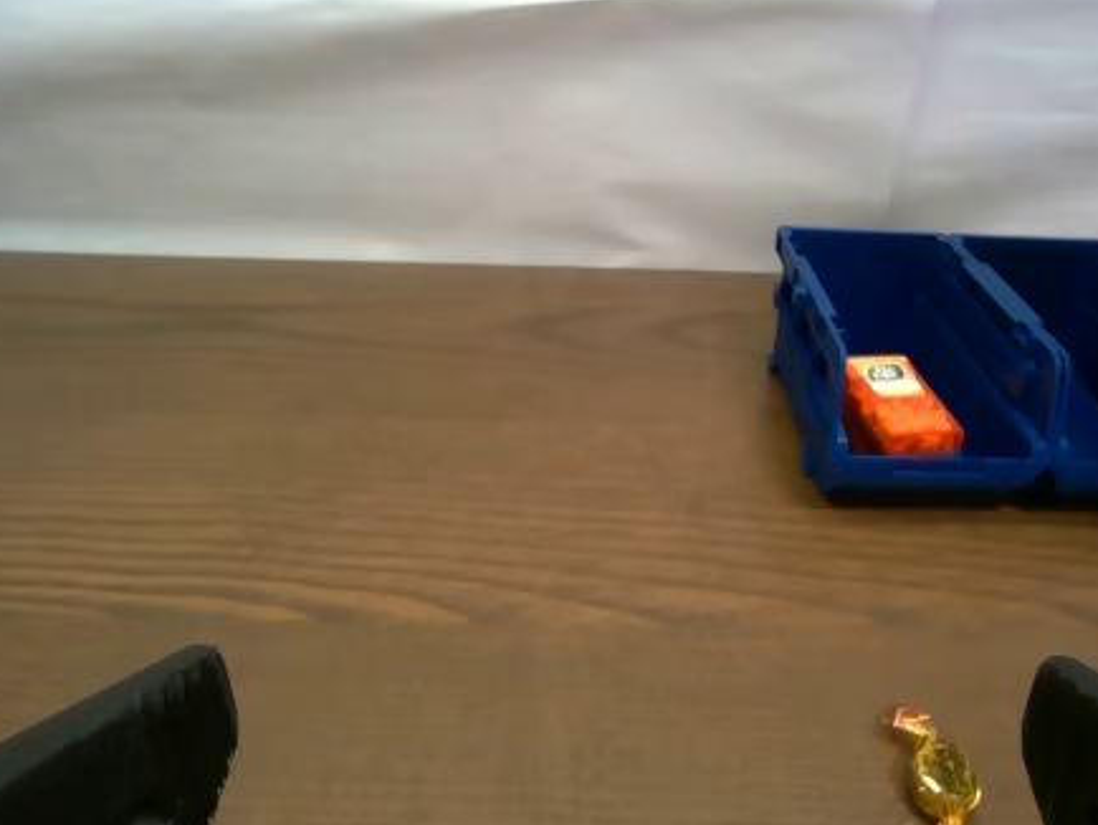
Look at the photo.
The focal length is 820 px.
To put the gold candy seen at [947, 790] at the image centre by turning the camera, should the camera turn left or right?
Right
If the gold candy seen at [947, 790] were slid sideways to the nearer side edge of the photo, which edge would it reach, left or right?
Right
Would an on-camera flash light the orange candy seen at [896, 416] more strongly than the gold candy seen at [947, 790]?
No
Sorting items by how far they are from the camera, closest first, does the orange candy seen at [896, 416] come after the gold candy seen at [947, 790]?
Yes
